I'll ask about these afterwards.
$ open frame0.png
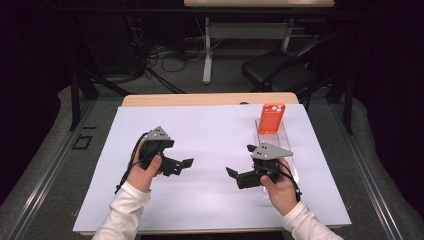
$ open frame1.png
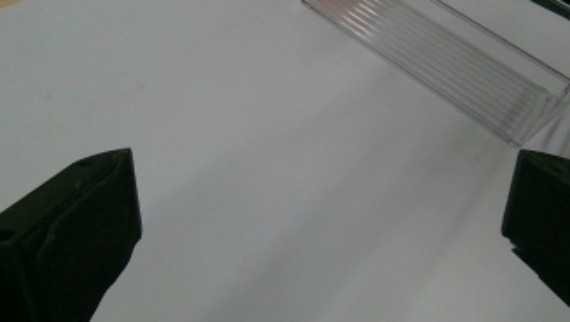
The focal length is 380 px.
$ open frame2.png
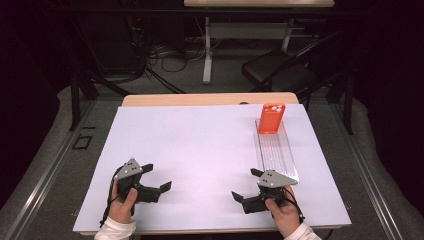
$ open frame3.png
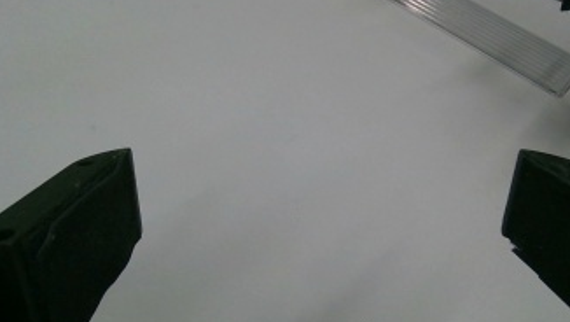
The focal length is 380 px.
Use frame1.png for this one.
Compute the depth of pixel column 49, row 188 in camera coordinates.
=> About 73 mm
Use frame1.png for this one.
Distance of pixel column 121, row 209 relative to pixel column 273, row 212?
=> About 175 mm
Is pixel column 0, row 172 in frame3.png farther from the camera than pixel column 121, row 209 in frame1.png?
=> Yes
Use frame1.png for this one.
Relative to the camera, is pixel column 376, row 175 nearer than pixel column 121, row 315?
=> No
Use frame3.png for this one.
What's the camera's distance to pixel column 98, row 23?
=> About 278 mm
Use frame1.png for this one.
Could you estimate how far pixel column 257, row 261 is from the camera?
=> About 235 mm
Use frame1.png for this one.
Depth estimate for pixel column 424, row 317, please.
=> About 229 mm
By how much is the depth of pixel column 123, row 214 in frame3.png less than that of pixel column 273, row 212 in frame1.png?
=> 170 mm
